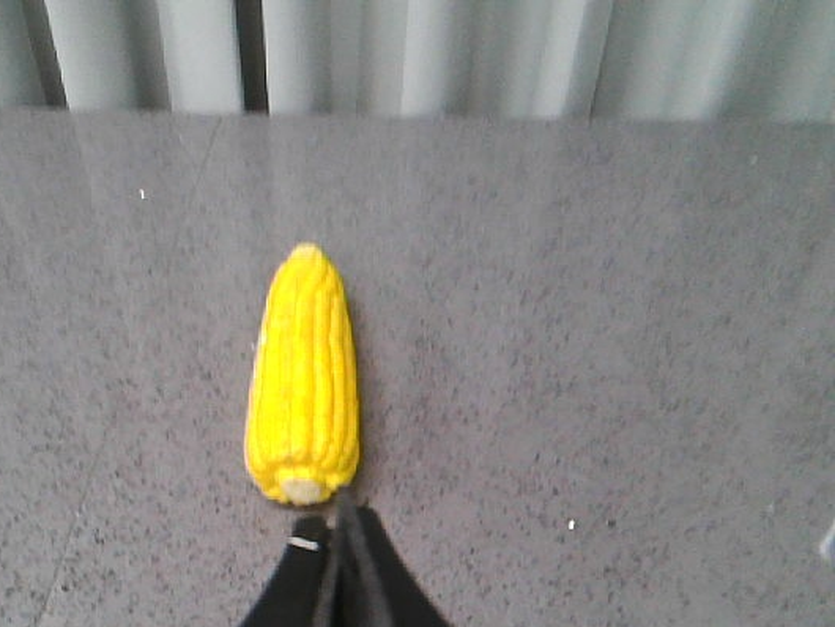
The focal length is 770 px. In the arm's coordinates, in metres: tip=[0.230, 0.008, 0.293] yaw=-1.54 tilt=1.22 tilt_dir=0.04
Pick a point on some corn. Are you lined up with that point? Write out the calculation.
Corn: pixel (301, 440)
Where the gripper would land, going straight down: below the picture
Gap right in the picture ≈ -0.020 m
Gap up in the picture ≈ 0.156 m
Picture right, in the arm's axes = (cos(yaw), sin(yaw)) = (cos(-1.54), sin(-1.54)) = (0.031, -1.000)
Picture up, in the arm's axes = (-sin(yaw), cos(yaw)) = (1.000, 0.031)
Move = gap right × picture right + gap up × picture up = -0.020 × (0.031, -1.000) + 0.156 × (1.000, 0.031) = (0.155, 0.025) m
Goal = tip + move = (0.230, 0.008) + (0.155, 0.025) = (0.385, 0.033) m
Distance to move = √(0.155² + 0.025²) = 0.157 m
Lined up (within 0.02 m)? 0.157 ≥ 0.02, so no
